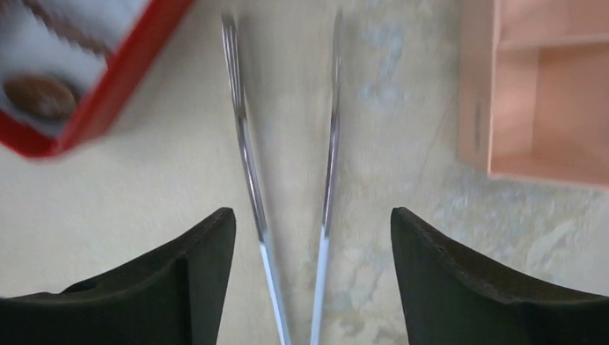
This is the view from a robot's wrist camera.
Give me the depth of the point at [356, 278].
301 mm.
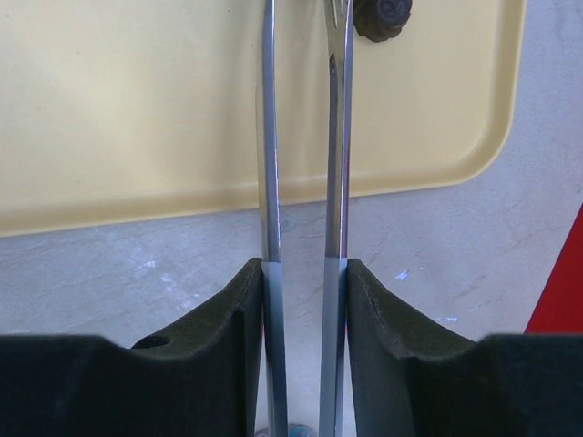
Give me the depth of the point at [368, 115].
199 mm.
